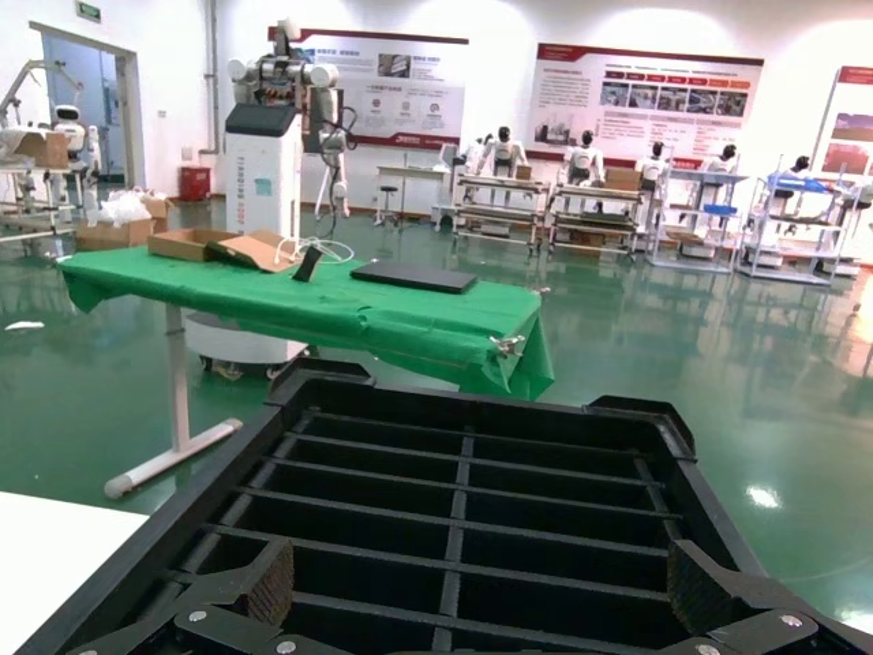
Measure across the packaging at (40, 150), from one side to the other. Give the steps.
Actual span ≈ 29.1 cm
Edges: (40, 130), (40, 167)
Span in the image = 167 - 130 = 37 px
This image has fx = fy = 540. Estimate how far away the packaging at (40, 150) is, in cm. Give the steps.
Distance = focal length * actual span / span in the image = 540 * 29.1 / 37 = 424.7 cm
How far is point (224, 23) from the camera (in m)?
8.83
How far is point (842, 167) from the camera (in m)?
7.67
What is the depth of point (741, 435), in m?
2.54
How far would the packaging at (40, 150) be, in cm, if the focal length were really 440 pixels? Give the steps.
Distance = focal length * actual span / span in the image = 440 * 29.1 / 37 = 346.1 cm
